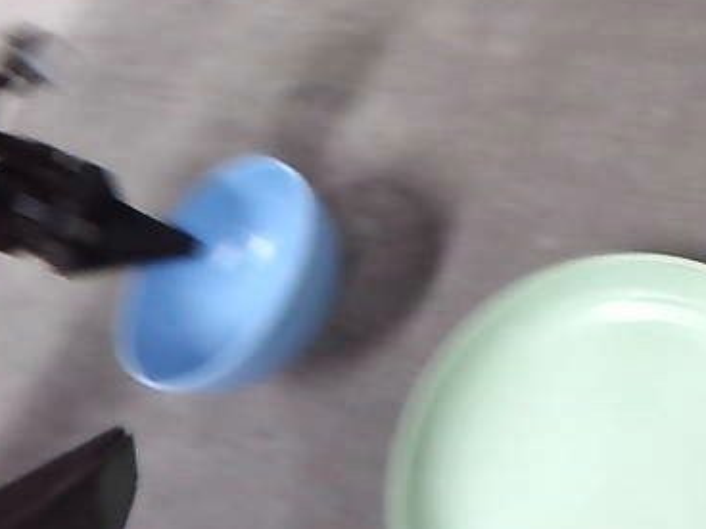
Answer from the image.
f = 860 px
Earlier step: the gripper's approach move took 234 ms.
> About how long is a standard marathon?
About 42.2 kilometres
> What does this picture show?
It shows a black gripper at a tilted blue bowl, with a light green dish nearby on a grey surface.
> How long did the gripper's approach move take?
234 ms
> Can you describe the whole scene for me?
Black gripper fingers come in from the left, and one of them reaches into a tilted blue bowl. A round pale green dish sits at the lower right on a greyish surface. The picture is somewhat blurry.
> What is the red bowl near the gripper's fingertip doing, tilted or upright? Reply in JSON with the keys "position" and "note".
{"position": "tilted", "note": "The bowl is blue, not red."}
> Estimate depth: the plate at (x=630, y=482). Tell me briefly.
The distance between the lens and the plate at (x=630, y=482) is 14.3 in.
